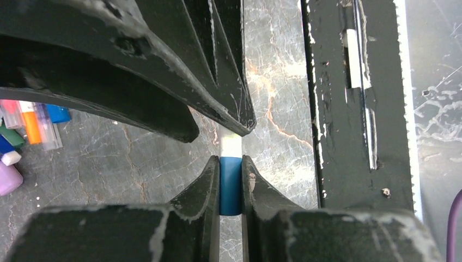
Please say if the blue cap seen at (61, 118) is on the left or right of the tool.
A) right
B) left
B

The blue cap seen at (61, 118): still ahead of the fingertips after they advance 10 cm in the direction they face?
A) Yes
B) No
B

